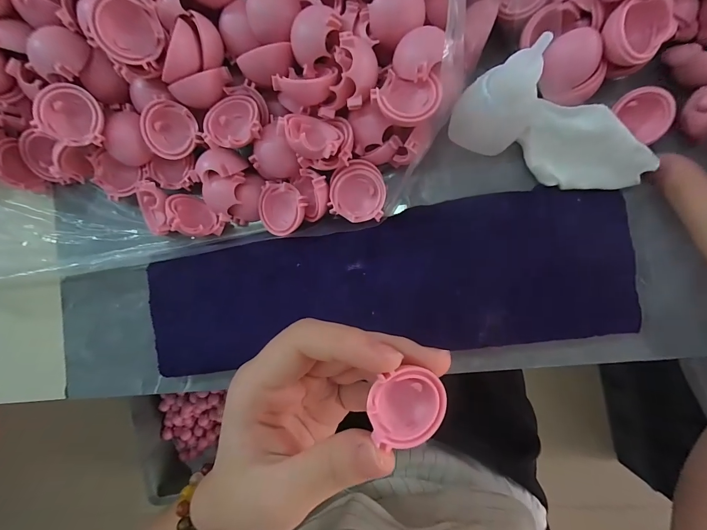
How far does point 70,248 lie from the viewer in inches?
8.23

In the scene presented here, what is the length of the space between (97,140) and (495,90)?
7.86 inches

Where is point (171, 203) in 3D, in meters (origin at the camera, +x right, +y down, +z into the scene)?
(-0.103, -0.035, 0.187)

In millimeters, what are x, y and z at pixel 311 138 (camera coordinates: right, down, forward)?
(-22, -66, 172)

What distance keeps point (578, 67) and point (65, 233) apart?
307mm

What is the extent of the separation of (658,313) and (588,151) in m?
0.100

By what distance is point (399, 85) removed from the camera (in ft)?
0.525

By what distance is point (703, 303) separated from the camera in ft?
0.598

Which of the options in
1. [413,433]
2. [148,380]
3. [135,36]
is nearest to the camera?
[413,433]

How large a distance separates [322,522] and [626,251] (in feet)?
0.878

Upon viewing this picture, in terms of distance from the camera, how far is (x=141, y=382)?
210 millimetres

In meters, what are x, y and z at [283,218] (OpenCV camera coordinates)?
(-0.041, -0.027, 0.193)

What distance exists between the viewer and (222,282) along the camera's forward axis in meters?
0.195

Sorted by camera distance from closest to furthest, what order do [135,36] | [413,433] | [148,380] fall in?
[413,433]
[135,36]
[148,380]

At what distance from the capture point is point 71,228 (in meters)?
0.212

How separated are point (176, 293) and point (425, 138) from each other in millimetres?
169

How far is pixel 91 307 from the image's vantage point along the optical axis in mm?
211

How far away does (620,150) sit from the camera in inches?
6.77

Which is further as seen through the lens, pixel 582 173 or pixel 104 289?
pixel 104 289

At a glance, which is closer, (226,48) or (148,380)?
(226,48)

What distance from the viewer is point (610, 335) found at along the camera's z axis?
0.186 m

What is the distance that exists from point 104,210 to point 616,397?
1.211 meters

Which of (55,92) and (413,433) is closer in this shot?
(413,433)
